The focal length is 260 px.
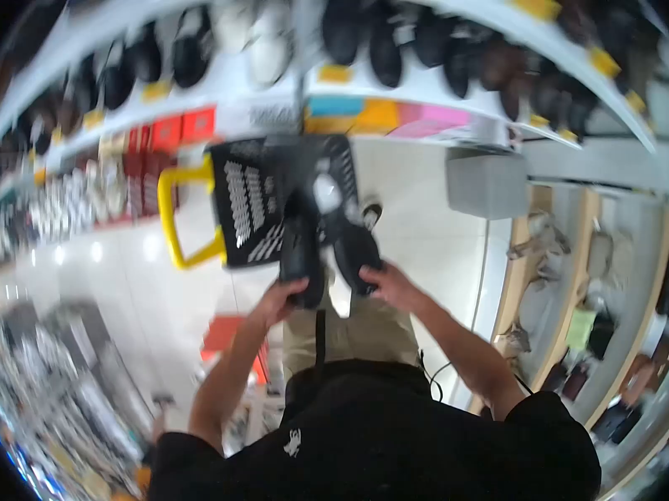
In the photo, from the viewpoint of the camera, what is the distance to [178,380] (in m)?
1.35

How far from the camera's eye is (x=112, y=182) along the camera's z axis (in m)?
0.67

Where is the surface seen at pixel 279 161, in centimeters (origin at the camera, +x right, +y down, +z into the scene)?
(-26.3, -42.2, 114.4)

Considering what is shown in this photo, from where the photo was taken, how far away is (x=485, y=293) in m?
1.45

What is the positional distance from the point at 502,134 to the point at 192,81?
4.305 ft

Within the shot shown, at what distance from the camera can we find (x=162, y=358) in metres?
1.32

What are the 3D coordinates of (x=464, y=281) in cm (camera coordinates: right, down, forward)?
(86.4, 21.3, 153.9)

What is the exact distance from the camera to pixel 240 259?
77.9 cm

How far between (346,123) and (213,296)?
113.7 centimetres

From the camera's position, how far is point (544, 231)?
1.09 meters

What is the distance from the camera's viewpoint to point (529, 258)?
3.794 feet

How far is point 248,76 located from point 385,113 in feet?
2.11

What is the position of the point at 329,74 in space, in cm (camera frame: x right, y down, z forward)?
(-1.4, -40.2, 48.2)

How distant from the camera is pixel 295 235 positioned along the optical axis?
54.3 centimetres

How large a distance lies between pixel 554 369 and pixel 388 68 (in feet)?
5.22

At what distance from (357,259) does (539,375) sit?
4.178ft

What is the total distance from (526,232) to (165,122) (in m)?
1.87

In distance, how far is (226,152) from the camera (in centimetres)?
68.9
